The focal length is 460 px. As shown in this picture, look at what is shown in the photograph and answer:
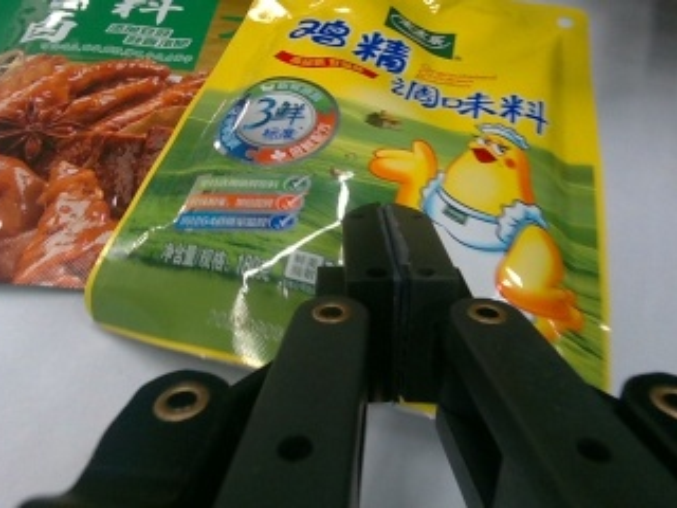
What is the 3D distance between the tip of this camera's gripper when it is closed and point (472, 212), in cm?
4.1

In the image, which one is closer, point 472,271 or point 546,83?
point 472,271

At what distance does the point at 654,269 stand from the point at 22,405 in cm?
20.2

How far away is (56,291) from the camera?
145mm

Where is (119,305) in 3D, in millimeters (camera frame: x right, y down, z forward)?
(-62, 15, 132)

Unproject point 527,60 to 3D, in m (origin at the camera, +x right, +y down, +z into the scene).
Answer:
(0.080, -0.082, 0.190)

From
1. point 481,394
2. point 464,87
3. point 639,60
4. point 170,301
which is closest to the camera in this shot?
point 481,394

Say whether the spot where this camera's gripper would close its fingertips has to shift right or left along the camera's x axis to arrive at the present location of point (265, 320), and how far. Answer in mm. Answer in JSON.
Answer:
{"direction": "left", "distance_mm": 32}

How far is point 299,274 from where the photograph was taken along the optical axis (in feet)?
0.410

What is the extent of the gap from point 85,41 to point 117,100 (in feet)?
0.144

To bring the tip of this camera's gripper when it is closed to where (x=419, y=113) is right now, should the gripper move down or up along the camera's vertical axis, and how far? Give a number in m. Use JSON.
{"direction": "up", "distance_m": 0.051}

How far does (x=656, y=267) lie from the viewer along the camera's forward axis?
0.515 feet

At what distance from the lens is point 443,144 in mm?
150

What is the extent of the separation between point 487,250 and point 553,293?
0.074 feet

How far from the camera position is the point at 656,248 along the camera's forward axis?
0.162 metres

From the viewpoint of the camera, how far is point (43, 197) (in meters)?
0.152

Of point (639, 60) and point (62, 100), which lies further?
point (639, 60)

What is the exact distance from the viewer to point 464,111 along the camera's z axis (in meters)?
0.163

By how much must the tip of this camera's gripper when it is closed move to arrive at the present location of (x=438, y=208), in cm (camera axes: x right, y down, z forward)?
(1.7, -1.6, 2.6)

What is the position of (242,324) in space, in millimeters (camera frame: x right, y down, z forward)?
(-25, 19, 122)

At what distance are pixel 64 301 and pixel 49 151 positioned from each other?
0.180 ft

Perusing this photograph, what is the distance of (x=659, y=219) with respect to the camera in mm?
169

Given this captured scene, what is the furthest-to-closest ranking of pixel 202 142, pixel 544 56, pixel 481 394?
pixel 544 56
pixel 202 142
pixel 481 394

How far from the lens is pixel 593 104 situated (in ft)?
0.610

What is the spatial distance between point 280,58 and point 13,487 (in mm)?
154

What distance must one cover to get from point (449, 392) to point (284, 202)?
7.7 cm

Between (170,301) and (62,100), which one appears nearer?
(170,301)
